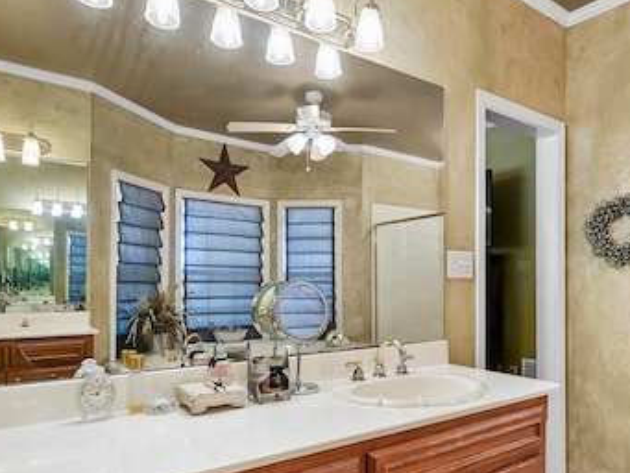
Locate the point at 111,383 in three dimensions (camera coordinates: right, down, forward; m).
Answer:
(-0.53, 0.39, 1.33)

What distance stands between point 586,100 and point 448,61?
975 millimetres

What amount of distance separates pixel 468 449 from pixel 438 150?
4.22 ft

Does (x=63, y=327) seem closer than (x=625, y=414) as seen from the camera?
Yes

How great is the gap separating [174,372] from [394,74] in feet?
4.64

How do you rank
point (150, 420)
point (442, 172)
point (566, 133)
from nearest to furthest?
1. point (150, 420)
2. point (442, 172)
3. point (566, 133)

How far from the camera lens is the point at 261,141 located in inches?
68.1

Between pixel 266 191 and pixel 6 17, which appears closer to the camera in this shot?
pixel 6 17

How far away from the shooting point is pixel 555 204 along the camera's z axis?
2649 mm

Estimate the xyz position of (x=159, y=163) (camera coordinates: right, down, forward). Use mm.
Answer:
(-464, -214, 1594)

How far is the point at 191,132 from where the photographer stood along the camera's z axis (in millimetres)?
1643

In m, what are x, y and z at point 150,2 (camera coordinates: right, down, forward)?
(-0.47, -0.67, 1.57)

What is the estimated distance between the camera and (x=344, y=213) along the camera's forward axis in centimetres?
186

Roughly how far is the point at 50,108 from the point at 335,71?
0.94m

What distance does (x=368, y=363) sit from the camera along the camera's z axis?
1871 mm

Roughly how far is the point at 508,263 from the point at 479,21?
1.62 metres

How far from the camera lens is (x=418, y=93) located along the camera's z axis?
6.98 ft

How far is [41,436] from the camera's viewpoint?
3.84 feet

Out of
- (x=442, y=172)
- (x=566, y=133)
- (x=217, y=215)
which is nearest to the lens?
(x=217, y=215)

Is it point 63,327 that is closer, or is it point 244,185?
point 63,327

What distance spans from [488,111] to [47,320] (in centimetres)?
208

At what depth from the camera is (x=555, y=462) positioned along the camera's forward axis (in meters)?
2.52

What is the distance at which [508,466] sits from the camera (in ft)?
4.76
